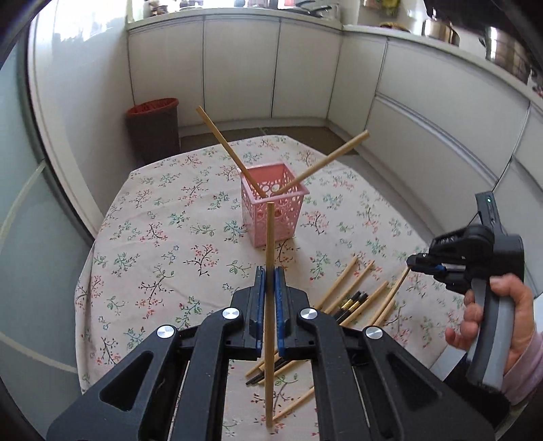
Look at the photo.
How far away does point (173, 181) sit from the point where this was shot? 412mm from the camera.
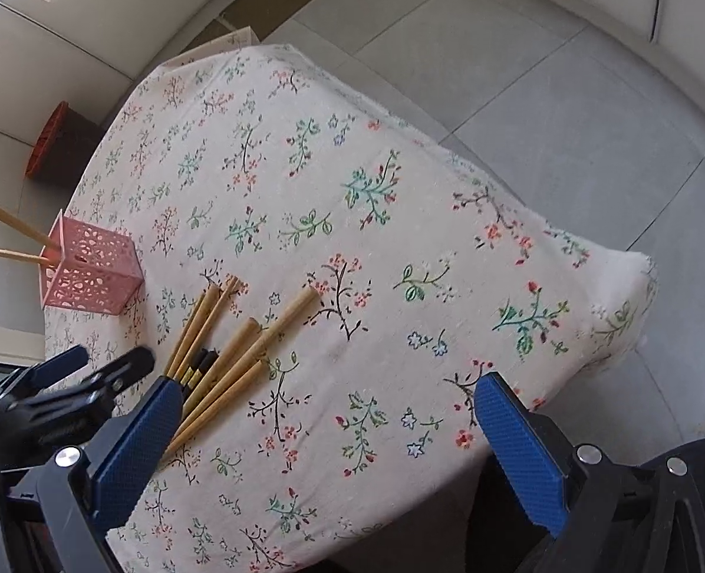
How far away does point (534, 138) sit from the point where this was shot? 443mm from the camera.
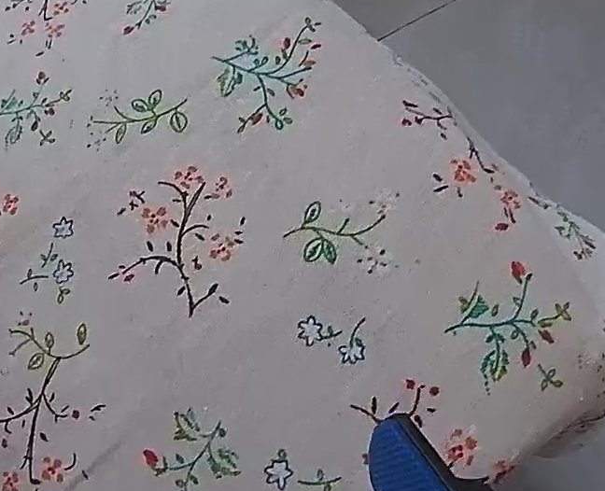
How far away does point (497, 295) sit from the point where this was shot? 184mm from the camera.
